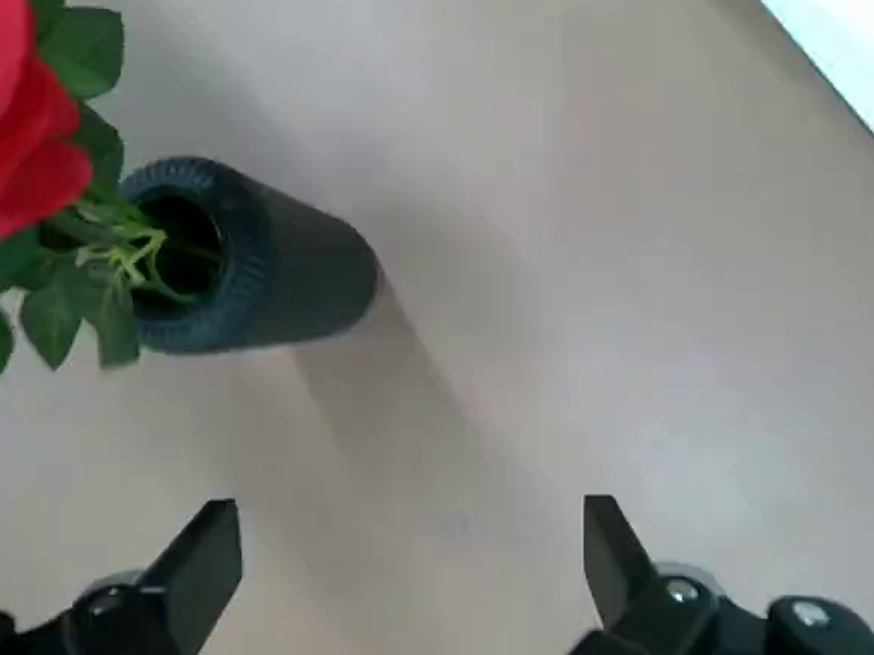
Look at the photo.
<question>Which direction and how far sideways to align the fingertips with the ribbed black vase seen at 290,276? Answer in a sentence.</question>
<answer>Relative to the jaws, the side-to-side position of the ribbed black vase seen at 290,276 is 7.9cm left.</answer>
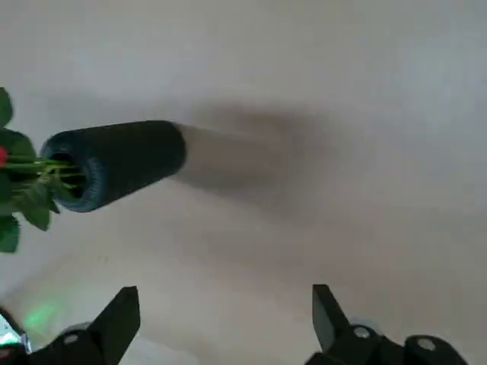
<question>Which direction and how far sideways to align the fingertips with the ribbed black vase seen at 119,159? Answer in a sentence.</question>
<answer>Relative to the jaws, the side-to-side position of the ribbed black vase seen at 119,159 is 14.1cm left.</answer>
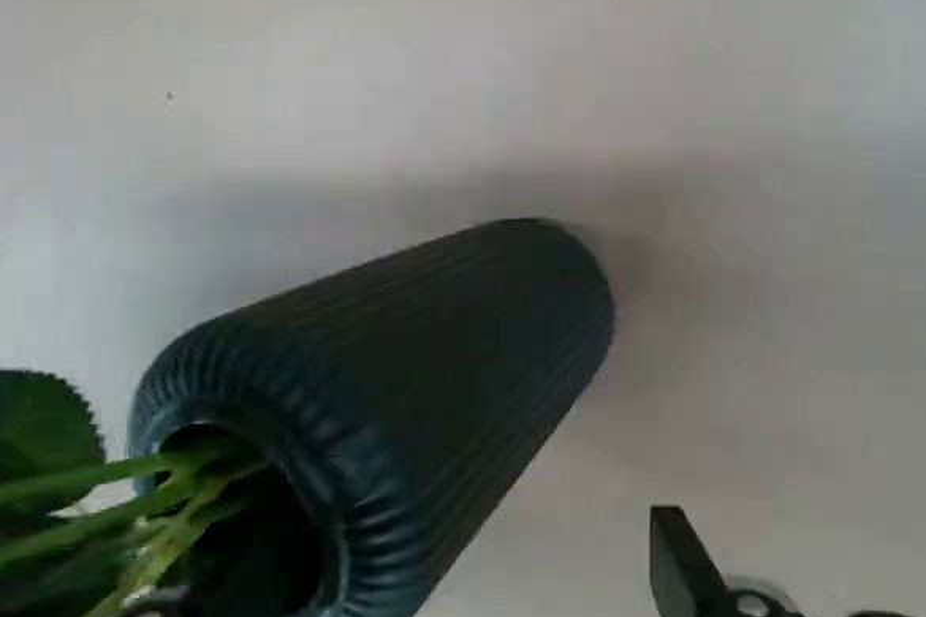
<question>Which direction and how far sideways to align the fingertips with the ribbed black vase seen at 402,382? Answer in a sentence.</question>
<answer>Relative to the jaws, the side-to-side position of the ribbed black vase seen at 402,382 is 1.8cm left.</answer>
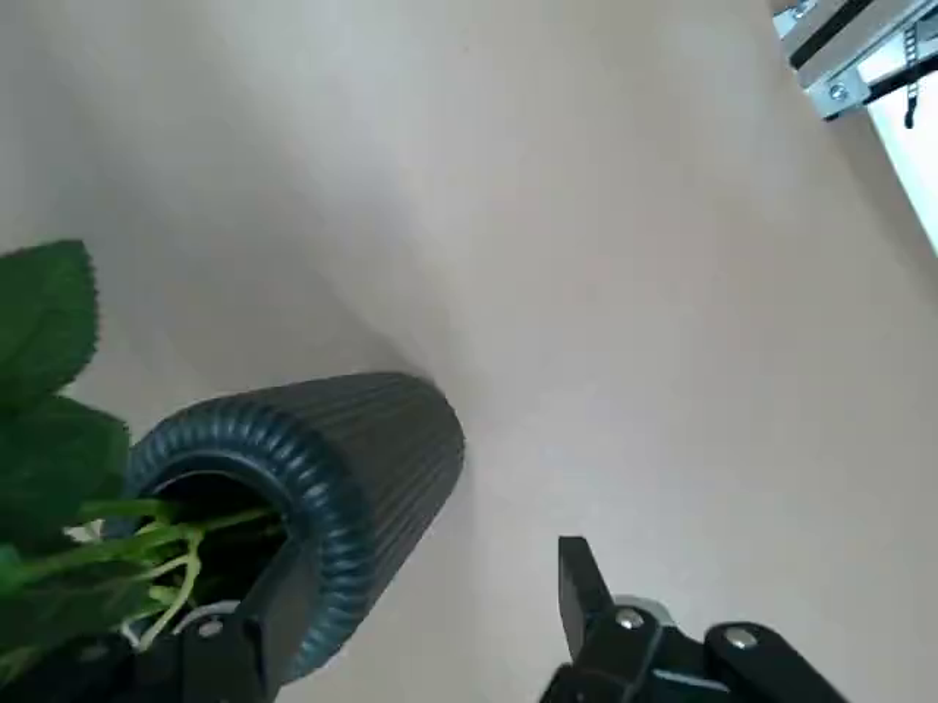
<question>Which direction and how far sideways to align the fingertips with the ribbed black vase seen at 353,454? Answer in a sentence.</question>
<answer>Relative to the jaws, the side-to-side position of the ribbed black vase seen at 353,454 is 3.6cm left.</answer>
